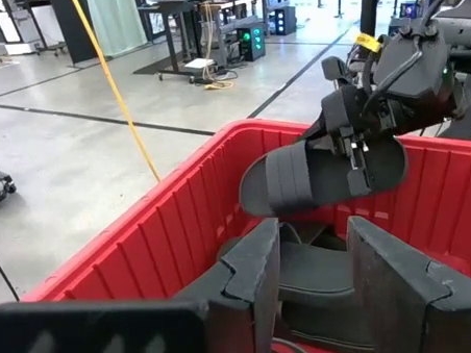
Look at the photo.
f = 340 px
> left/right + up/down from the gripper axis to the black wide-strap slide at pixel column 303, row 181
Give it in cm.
Move 1.8 cm right and 11.0 cm down.
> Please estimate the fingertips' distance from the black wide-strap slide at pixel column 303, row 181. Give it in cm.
Looks like 33.1 cm.
